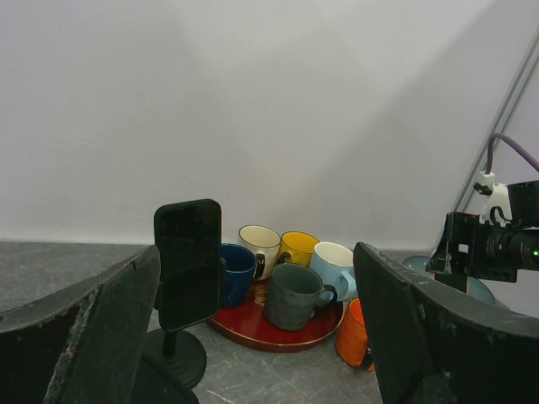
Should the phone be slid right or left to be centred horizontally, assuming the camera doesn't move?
right
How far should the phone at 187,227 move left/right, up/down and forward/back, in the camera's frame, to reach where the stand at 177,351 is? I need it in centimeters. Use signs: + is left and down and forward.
[+4.2, +18.6, +13.2]
